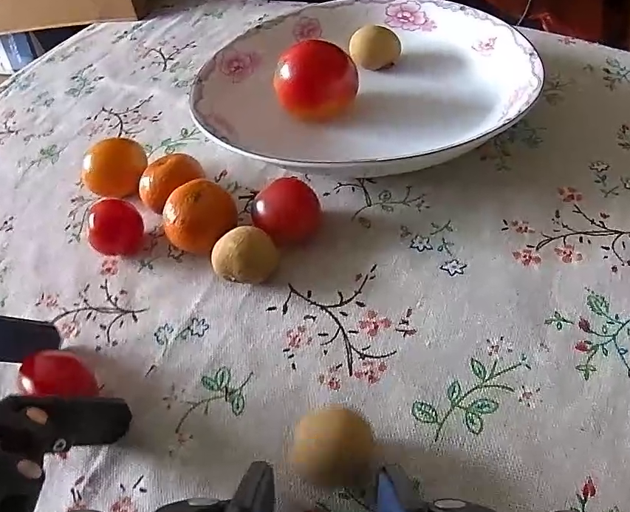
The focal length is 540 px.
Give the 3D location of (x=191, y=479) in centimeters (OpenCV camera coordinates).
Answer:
(-4.2, 7.4, 17.2)

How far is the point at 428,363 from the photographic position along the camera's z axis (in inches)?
7.38

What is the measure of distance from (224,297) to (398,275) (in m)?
0.071

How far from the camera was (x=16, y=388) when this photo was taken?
0.209m

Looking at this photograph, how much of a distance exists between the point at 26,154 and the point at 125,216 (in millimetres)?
143

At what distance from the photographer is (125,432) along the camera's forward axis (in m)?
0.187

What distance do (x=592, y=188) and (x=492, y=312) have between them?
0.089 metres

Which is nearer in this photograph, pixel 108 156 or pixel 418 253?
pixel 418 253

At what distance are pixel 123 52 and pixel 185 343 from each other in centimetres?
30.6

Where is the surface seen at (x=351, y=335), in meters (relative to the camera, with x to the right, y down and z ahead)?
(0.013, 0.029, 0.202)

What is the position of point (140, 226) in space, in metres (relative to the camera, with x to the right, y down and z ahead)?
(-0.080, -0.015, 0.247)

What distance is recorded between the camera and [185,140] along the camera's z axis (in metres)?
0.309

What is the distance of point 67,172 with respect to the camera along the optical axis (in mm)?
307

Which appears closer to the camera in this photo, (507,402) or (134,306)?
(507,402)

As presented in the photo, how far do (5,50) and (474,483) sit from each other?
2.933ft

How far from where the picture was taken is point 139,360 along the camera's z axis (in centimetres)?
21.0

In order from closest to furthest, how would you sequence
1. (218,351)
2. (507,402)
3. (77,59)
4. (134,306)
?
(507,402), (218,351), (134,306), (77,59)

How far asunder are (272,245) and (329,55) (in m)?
0.110

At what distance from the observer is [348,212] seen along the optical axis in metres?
0.243

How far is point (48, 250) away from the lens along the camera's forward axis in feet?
0.866

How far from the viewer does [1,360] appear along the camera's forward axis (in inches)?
7.68

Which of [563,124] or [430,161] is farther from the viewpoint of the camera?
[563,124]

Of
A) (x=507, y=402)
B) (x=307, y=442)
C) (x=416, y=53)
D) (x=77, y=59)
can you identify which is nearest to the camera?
(x=307, y=442)
